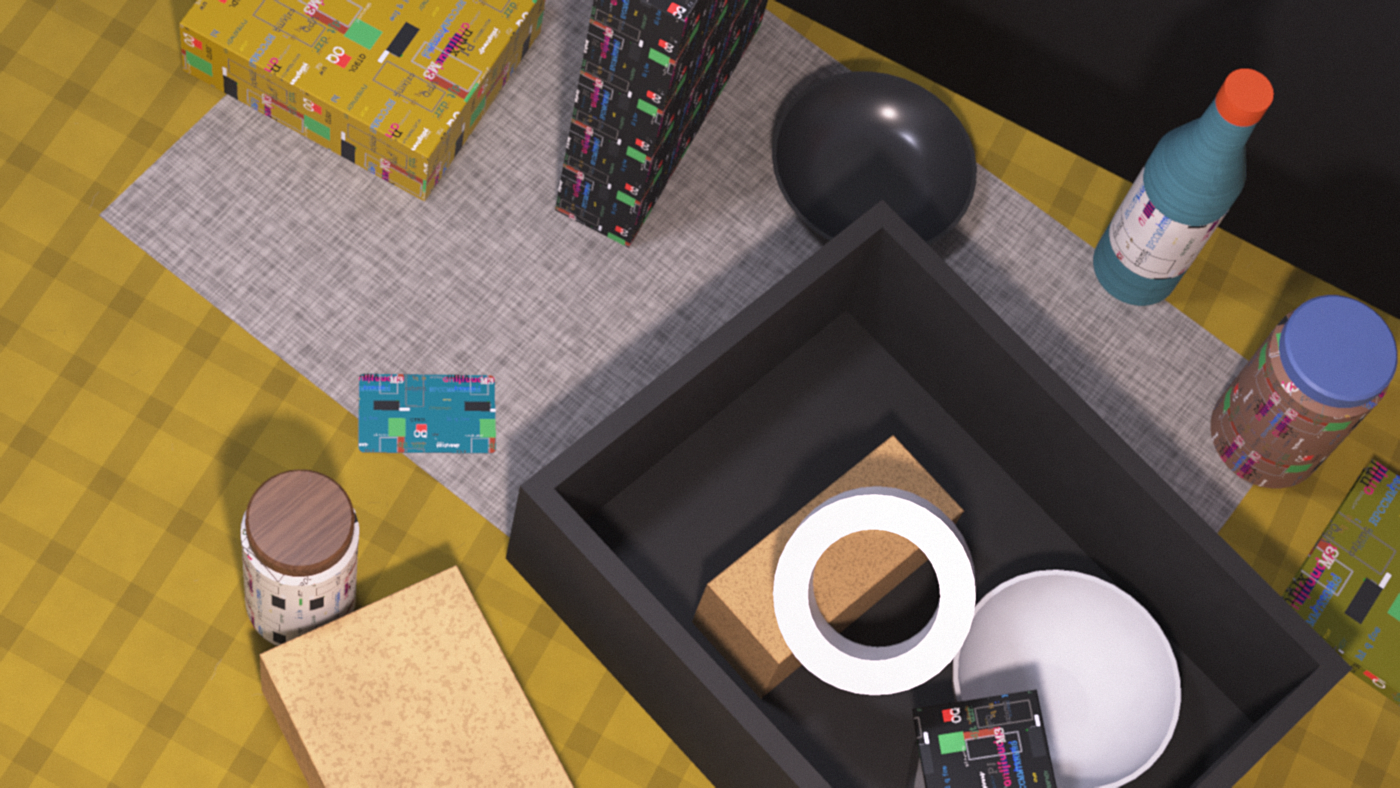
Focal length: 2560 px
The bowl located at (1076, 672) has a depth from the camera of 1.60 m.
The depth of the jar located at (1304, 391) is 1.56 m.
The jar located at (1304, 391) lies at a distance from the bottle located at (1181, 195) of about 0.14 m.
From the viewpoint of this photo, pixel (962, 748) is 1.49 m away.
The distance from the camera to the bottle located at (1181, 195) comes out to 1.60 m.
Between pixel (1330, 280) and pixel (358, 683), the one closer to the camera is pixel (358, 683).
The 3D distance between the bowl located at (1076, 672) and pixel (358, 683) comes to 0.45 m.
